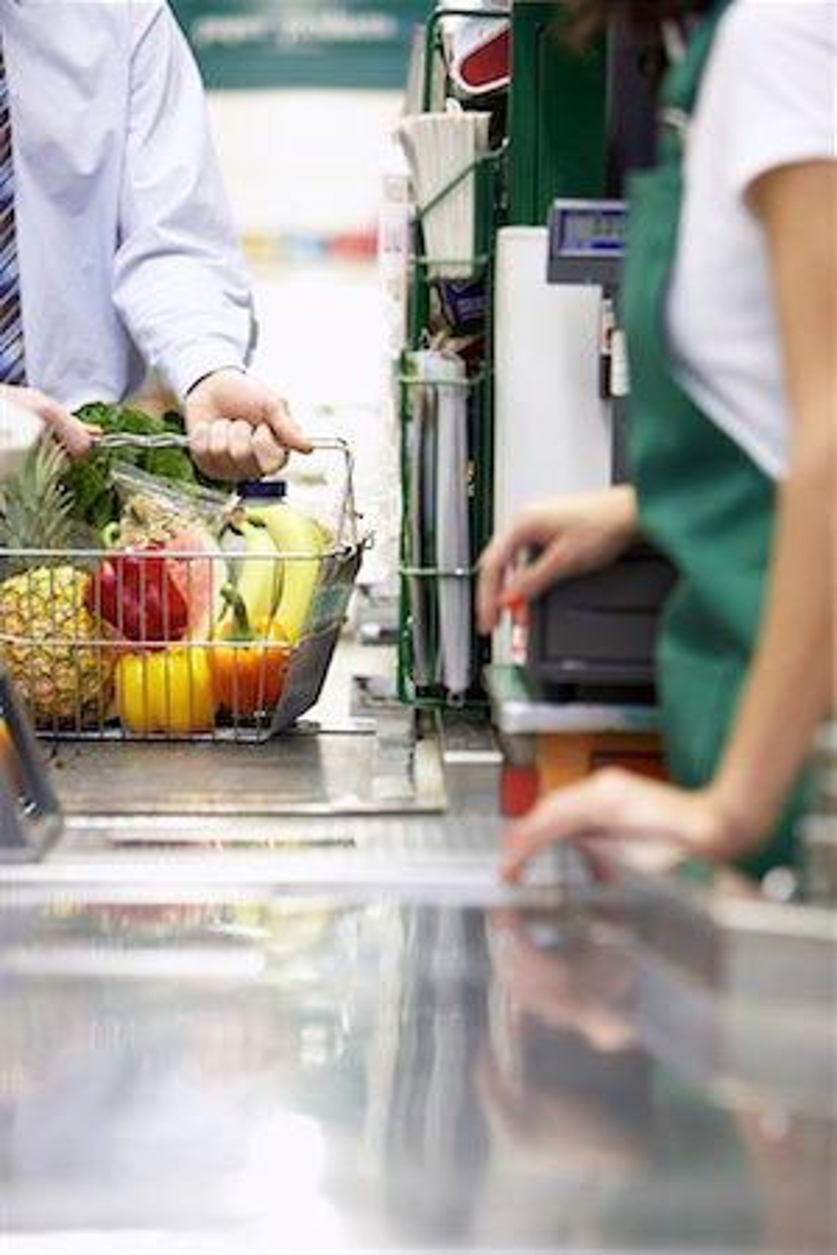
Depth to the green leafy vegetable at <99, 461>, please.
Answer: Around 318.8 cm.
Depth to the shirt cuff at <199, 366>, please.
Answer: Around 330.9 cm.
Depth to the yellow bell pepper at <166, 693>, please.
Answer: Around 303.7 cm.
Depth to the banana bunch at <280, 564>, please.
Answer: Around 310.6 cm.
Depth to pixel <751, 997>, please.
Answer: Around 195.0 cm.
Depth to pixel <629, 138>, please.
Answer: Around 274.3 cm.
